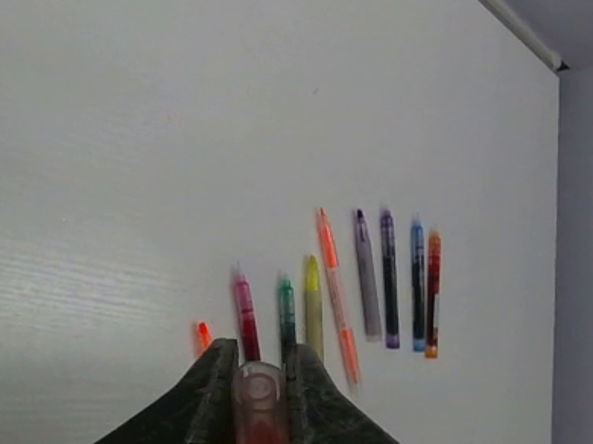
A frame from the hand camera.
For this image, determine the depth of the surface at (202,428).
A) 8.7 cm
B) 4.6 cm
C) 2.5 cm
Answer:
A
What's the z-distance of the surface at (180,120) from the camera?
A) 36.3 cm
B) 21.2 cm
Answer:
A
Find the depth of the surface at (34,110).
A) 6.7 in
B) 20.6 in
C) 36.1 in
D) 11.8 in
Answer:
D
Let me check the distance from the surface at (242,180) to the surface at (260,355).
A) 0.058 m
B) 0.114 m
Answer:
B
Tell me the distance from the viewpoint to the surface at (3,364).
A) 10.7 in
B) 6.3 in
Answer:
A
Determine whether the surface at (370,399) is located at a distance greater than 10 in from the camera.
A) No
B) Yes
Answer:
B
